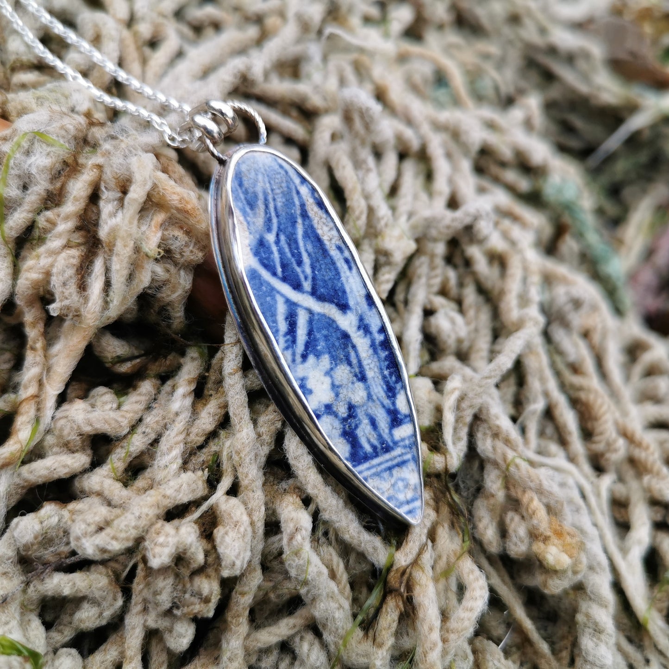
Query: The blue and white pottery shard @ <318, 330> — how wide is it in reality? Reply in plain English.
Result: It's about 1.4 cm across.
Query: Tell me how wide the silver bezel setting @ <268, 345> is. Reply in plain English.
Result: I'd estimate 1.4 cm.
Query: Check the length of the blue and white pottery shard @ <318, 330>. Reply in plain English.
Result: Roughly 4.1 cm.
